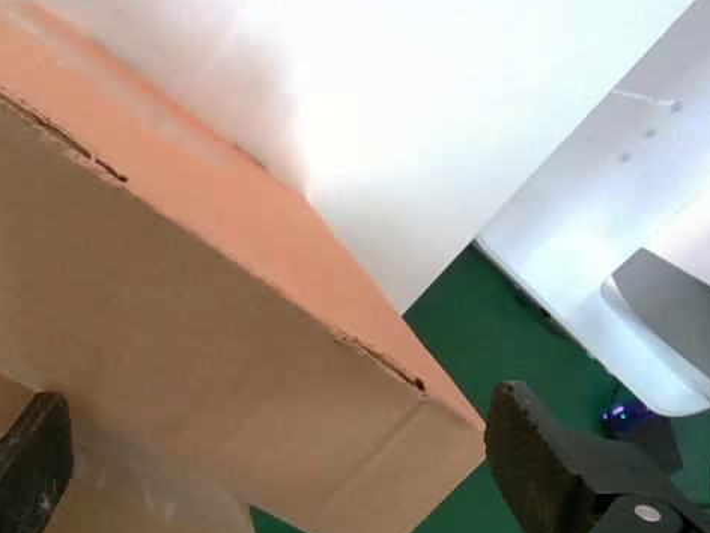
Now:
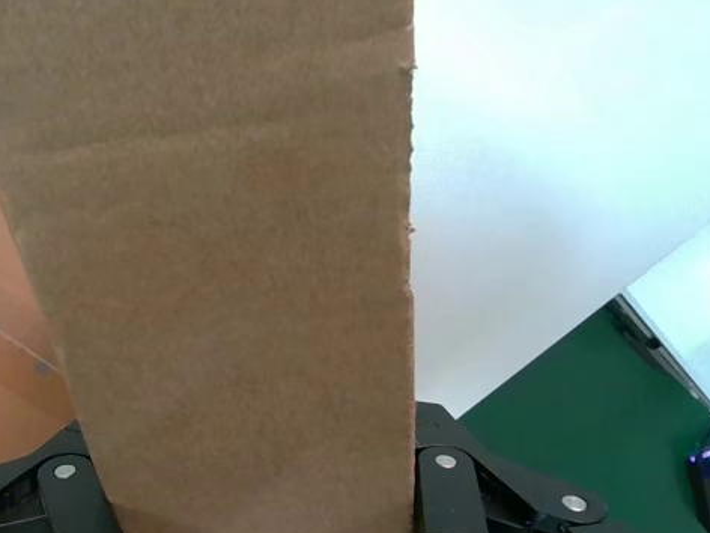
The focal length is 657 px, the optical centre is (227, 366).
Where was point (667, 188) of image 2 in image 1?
[469, 171]
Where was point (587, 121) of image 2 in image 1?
[390, 121]
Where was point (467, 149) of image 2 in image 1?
[293, 153]
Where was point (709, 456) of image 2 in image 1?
[619, 412]
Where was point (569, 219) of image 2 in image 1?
[392, 204]
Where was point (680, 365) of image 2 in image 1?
[565, 328]
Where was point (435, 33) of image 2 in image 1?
[247, 59]
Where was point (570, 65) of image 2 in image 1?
[366, 76]
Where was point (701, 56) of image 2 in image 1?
[473, 61]
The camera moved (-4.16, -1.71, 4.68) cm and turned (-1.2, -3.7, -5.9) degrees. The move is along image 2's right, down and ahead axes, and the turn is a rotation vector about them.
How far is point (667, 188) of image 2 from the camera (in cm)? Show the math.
Same point in image 1: (469, 171)
Lens distortion: small
With the camera's turn undone = (469, 171) rotated by (1.2, 3.7, 5.9) degrees = (540, 179)
Parallax in x = 540 − 667 = -127 px
Pixels from centre = 540 − 227 = 313 px
Depth = (focal length × move right − pixels from centre × move ahead) / parallax = (657 × (-4.16) − 313 × 4.68) / (-127) = (-2733.12 − 1464.84) / (-127) = -4197.96 / (-127) = 33.1 cm
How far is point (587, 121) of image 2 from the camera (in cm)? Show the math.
Same point in image 1: (390, 121)
Lens distortion: small
With the camera's turn undone = (390, 121) rotated by (1.2, 3.7, 5.9) degrees = (463, 121)
Parallax in x = 463 − 587 = -124 px
Pixels from centre = 463 − 227 = 236 px
Depth = (focal length × move right − pixels from centre × move ahead) / parallax = (657 × (-4.16) − 236 × 4.68) / (-124) = (-2733.12 − 1104.48) / (-124) = -3837.6 / (-124) = 30.9 cm
